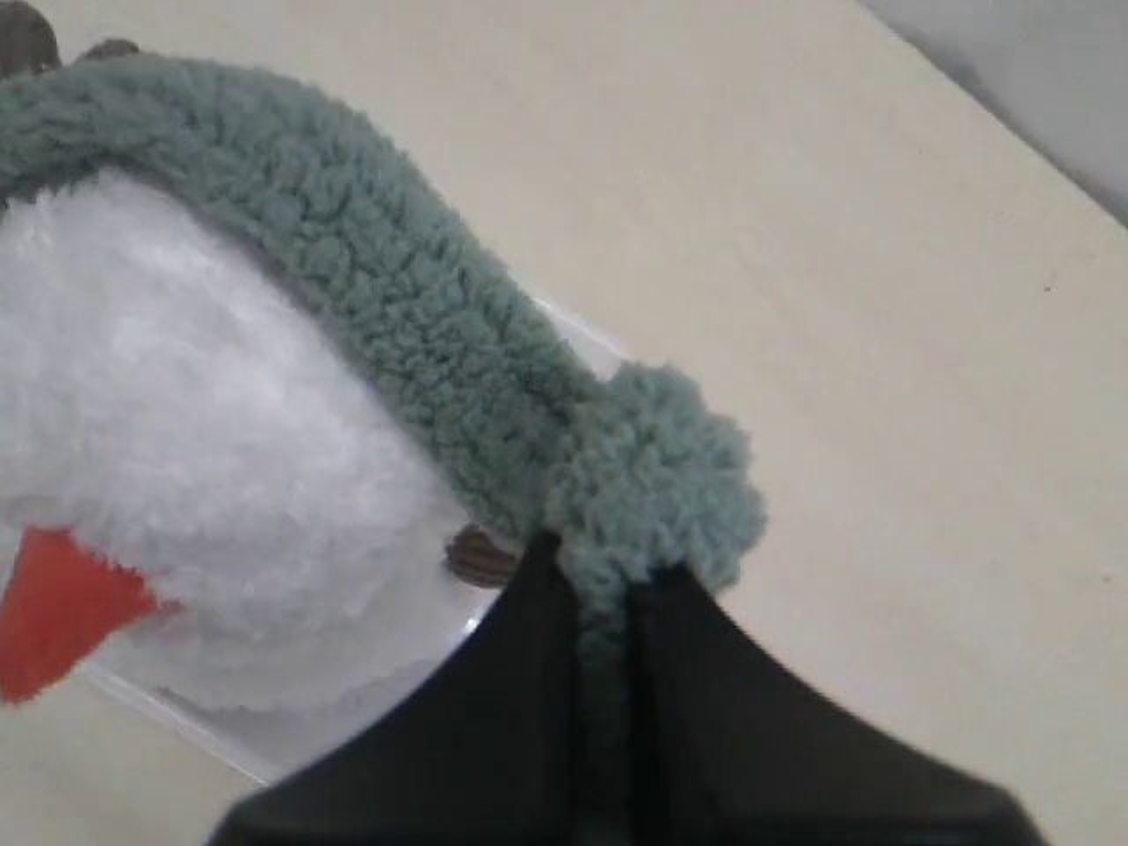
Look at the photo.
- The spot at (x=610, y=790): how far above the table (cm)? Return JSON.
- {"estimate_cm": 21.6}
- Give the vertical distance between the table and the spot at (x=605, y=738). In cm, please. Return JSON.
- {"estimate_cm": 21.7}
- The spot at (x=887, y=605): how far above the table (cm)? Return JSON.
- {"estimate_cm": 0.0}
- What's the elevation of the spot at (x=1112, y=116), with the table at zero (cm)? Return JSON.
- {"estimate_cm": 3.2}
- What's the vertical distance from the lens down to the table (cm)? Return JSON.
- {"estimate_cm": 31.8}
